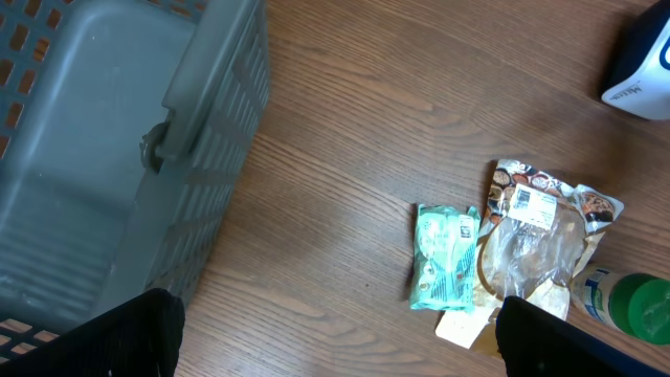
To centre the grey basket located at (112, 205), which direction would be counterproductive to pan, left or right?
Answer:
right
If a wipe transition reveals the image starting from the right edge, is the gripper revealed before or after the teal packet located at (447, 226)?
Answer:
after
